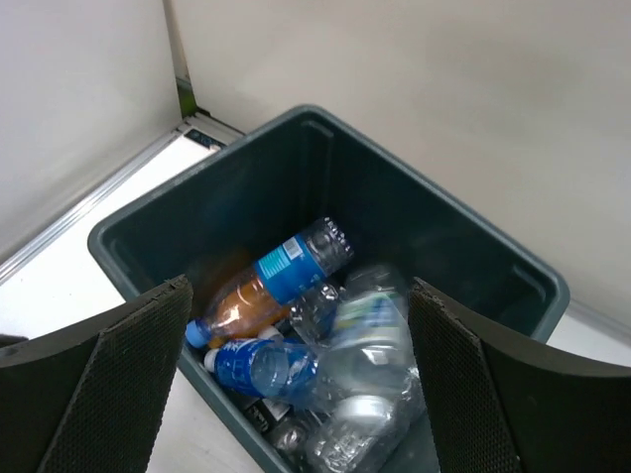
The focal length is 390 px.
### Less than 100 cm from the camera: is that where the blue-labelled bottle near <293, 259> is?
Yes

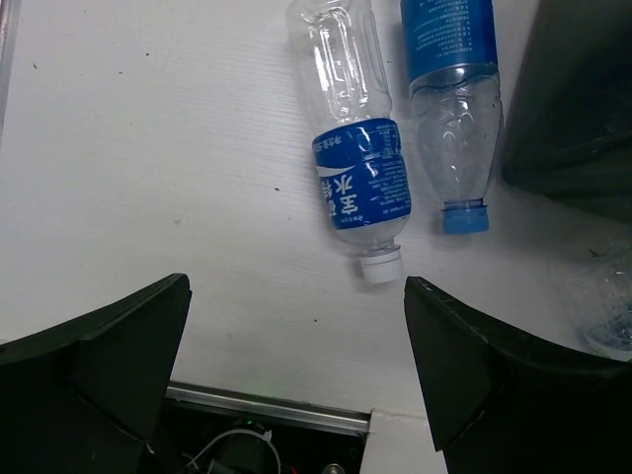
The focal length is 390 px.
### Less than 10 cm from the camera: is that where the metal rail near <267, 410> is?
No

